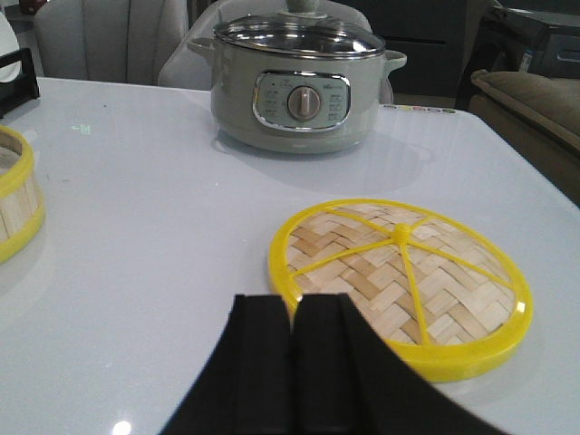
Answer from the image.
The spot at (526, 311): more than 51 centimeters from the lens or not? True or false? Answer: false
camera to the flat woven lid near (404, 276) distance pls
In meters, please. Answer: About 0.349 meters from the camera.
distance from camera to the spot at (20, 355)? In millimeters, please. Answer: 298 millimeters or so.
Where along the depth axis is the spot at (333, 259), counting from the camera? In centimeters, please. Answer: Its depth is about 36.7 centimeters.
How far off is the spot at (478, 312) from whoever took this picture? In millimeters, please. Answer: It's about 336 millimeters away.
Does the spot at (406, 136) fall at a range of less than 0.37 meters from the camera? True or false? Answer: false
